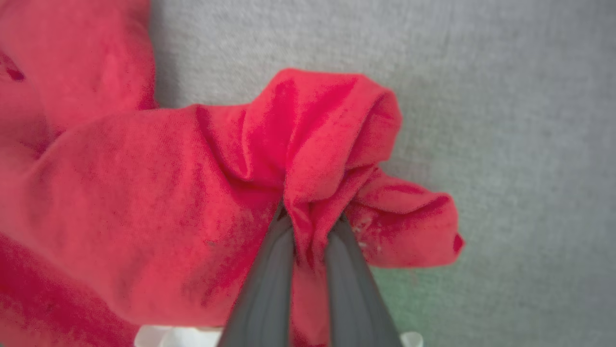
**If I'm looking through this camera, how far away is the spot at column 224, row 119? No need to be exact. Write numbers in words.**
ten centimetres

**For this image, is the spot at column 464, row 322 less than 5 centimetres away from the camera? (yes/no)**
no

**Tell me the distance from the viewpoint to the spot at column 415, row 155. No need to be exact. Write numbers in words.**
nine centimetres

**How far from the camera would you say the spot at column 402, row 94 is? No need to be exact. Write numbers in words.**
nine centimetres

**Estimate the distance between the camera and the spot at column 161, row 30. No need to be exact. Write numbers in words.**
ten centimetres

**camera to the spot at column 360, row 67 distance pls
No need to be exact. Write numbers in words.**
nine centimetres

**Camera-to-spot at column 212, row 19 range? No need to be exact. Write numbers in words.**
ten centimetres

